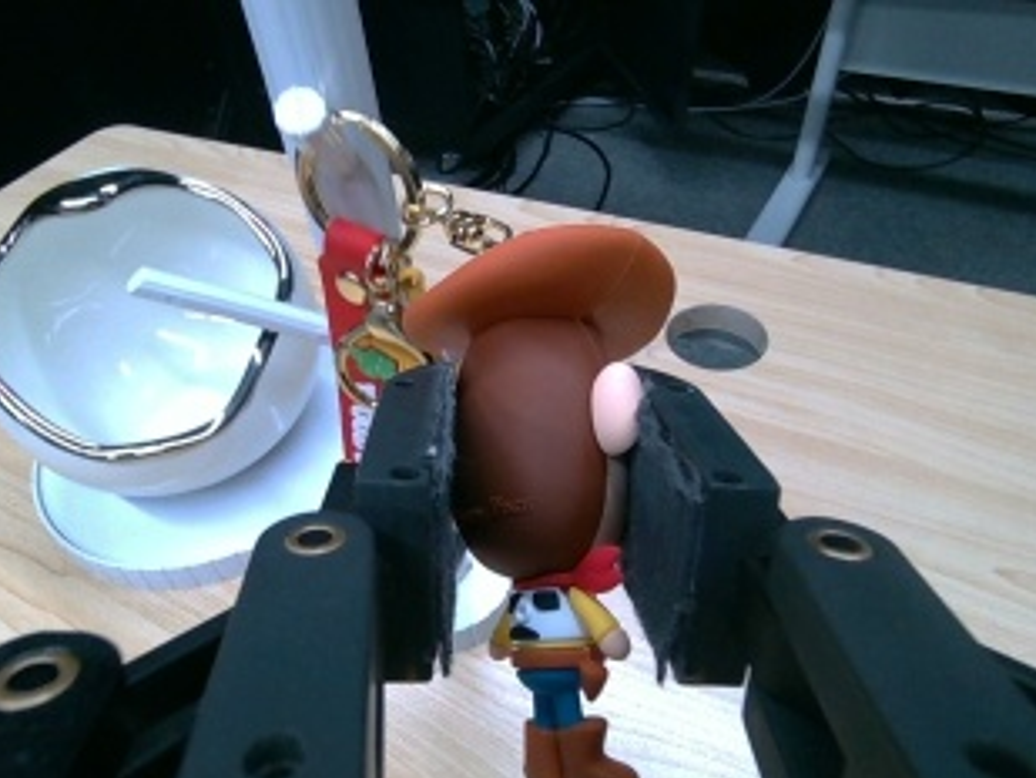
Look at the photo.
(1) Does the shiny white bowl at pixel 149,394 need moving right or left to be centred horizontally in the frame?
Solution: Right
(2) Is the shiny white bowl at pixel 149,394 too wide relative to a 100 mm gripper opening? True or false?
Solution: True
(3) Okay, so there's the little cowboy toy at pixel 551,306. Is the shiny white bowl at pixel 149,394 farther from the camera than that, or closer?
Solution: Farther
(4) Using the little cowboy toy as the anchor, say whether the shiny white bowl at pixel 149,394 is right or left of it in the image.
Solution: Left
